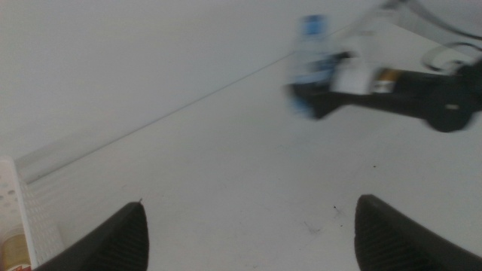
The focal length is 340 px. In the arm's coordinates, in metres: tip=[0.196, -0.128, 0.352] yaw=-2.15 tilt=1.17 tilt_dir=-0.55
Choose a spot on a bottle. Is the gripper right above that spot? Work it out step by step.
Bottle: at (309, 61)
Where the gripper would land: below the image
Error right in the image ≈ 0.080 m
Error up in the image ≈ 0.351 m
Image right, in the arm's axes = (cos(yaw), sin(yaw)) = (cos(-2.15), sin(-2.15)) = (-0.547, -0.837)
Image up, in the arm's axes = (-sin(yaw), cos(yaw)) = (0.837, -0.547)
Move = error right × image right + error up × image up = 0.080 × (-0.547, -0.837) + 0.351 × (0.837, -0.547) = (0.250, -0.259) m
New position = tip + move = (0.196, -0.128) + (0.250, -0.259) = (0.446, -0.387) m
Distance to move = √(0.250² + (-0.259)²) = 0.360 m
Lined up (within 0.02 m)? 0.360 ≥ 0.02, so no
